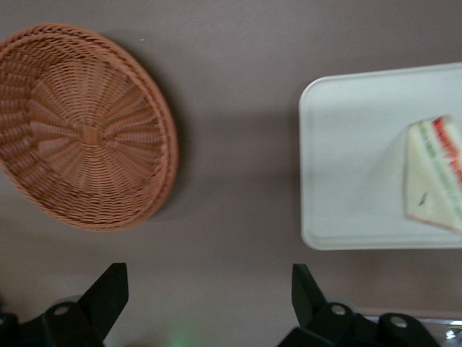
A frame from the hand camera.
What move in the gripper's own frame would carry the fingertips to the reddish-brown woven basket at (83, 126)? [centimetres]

left: 21.4; up: 8.4; forward: 28.0

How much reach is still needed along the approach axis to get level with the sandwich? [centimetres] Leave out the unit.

22.7

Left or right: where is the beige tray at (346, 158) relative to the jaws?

right

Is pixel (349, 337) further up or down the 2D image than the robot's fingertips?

down

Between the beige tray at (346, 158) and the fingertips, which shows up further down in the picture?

the fingertips

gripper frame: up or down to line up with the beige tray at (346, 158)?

up

